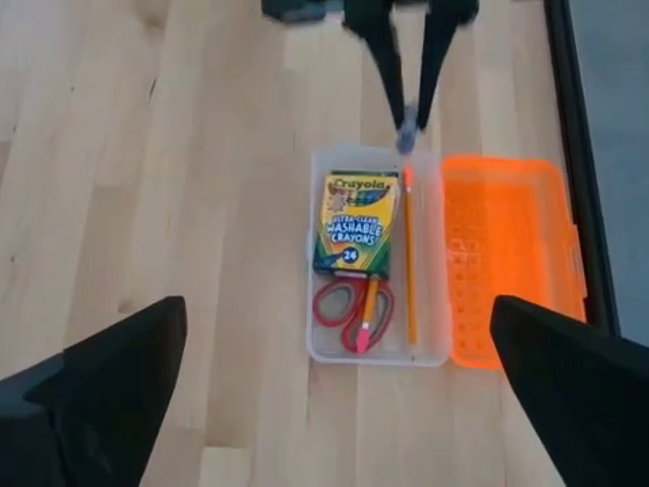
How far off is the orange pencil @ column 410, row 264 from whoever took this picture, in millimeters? 460
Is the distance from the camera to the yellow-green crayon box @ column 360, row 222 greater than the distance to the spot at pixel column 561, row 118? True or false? false
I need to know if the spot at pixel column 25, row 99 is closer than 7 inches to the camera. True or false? false
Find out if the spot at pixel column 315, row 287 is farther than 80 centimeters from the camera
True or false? false
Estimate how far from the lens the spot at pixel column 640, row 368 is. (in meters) 0.072
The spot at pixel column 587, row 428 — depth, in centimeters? 8.1
